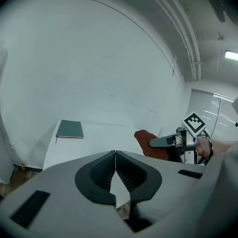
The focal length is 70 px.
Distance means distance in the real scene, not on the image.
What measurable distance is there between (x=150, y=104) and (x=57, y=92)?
1253 mm

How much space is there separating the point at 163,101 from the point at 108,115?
1269mm

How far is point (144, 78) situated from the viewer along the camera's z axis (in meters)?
0.885

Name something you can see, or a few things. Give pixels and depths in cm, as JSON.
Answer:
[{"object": "cloth", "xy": [146, 139], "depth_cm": 24.2}]

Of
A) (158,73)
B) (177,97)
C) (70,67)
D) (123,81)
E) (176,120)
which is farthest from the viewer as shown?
(176,120)

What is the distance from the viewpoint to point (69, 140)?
0.342m

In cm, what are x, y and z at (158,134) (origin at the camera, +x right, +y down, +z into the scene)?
(103.2, 39.7, 169.8)

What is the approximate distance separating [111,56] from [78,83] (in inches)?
16.80

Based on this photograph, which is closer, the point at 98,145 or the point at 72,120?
the point at 98,145

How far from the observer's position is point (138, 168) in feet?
0.212

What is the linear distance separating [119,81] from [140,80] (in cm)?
33.9

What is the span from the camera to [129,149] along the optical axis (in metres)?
0.465

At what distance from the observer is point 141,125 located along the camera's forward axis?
1.161 meters

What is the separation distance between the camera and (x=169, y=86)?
134.8 cm

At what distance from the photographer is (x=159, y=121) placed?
4.955ft

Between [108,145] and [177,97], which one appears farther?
[177,97]

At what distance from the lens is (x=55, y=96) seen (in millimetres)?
441

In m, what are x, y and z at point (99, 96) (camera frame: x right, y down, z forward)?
(-0.188, -0.217, 0.653)
